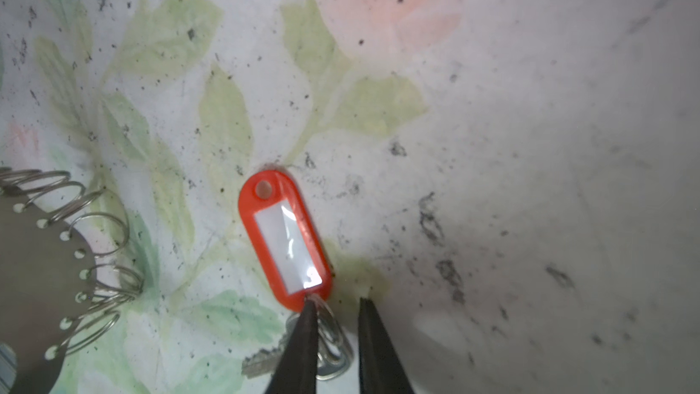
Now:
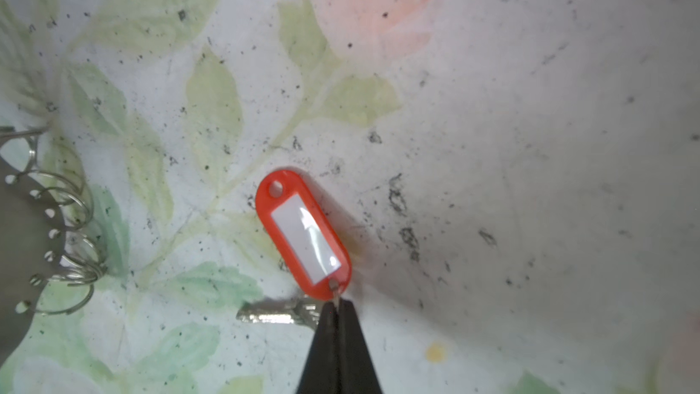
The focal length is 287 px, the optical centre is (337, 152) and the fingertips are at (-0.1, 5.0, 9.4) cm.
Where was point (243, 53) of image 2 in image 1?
[249, 65]
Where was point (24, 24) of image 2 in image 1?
[69, 63]
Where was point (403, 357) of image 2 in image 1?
out of view
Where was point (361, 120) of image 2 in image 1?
[379, 130]
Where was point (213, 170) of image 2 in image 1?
[228, 193]
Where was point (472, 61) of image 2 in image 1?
[519, 42]
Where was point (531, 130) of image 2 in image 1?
[618, 127]
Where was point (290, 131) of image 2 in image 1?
[301, 147]
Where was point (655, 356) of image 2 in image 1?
out of view
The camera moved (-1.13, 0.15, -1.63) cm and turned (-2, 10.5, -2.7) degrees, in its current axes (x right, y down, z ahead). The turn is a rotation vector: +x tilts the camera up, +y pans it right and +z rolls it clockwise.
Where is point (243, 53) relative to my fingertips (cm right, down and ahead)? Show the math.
In image 1: (249, 65)
Lens distortion: small
With the camera's turn undone = (249, 65) rotated by (2, -10.5, 2.7) degrees = (191, 41)
Disparity in x = 191 - 243 = -52 px
Pixels from centre = 191 - 337 = -146 px
Depth = (focal length · move right - pixels from centre · move ahead) / disparity = (287 · (-1.13) - (-146) · (-1.63)) / (-52) = (-324.31 - 237.98) / (-52) = -562.29 / (-52) = 10.8 cm
Right of the camera ≈ -3.5 cm
Down from the camera ≈ -3.5 cm
Offset = (right, down, depth) - fingertips = (-3.5, -3.5, 10.8) - (-0.1, 5.0, 9.4) = (-3.4, -8.5, 1.4) cm
Between the fingers? no
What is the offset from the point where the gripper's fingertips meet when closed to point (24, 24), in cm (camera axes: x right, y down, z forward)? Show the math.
In image 1: (69, 63)
Lens distortion: small
With the camera's turn undone = (69, 63) rotated by (2, -10.5, 2.7) degrees = (-50, 13)
Disparity in x = -50 - 24 = -74 px
Pixels from centre = -50 - 337 = -387 px
Depth = (focal length · move right - pixels from centre · move ahead) / disparity = (287 · (-1.13) - (-387) · (-1.63)) / (-74) = (-324.31 - 630.81) / (-74) = -955.12 / (-74) = 12.9 cm
Right of the camera ≈ -14.1 cm
Down from the camera ≈ -5.4 cm
Offset = (right, down, depth) - fingertips = (-14.1, -5.4, 12.9) - (-0.1, 5.0, 9.4) = (-14.0, -10.4, 3.5) cm
Between the fingers? no
